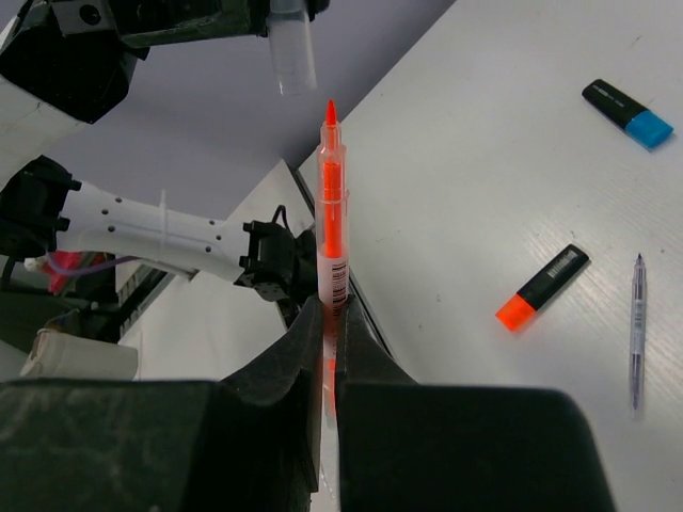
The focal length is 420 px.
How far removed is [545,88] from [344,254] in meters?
0.494

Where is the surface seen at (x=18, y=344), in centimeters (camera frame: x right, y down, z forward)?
(-183.1, 50.2, 228.1)

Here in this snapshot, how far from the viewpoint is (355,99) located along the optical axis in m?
0.772

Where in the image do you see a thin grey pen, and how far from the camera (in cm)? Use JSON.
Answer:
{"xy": [636, 331], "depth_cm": 36.2}

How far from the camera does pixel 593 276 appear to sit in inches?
15.83

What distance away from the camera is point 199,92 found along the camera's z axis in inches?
26.16

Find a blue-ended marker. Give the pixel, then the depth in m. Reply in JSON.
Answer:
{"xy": [628, 114], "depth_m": 0.419}

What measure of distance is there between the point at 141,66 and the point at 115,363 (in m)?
0.573

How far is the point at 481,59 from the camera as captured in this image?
58.7 cm

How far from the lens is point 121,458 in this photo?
3.0cm

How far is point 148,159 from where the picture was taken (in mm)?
709

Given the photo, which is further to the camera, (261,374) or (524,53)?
(524,53)

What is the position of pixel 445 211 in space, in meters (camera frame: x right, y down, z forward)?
(0.121, -0.053, 0.537)

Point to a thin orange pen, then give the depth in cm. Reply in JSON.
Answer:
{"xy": [333, 213], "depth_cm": 11.6}

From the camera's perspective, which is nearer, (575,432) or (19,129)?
(575,432)

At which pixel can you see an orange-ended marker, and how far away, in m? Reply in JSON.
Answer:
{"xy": [542, 286], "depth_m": 0.415}

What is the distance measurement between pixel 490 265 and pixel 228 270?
305 mm

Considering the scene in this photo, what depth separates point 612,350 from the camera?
372 mm

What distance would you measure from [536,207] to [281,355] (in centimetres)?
43.9

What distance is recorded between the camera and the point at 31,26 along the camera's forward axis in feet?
0.709

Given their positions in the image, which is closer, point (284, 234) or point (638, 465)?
point (638, 465)
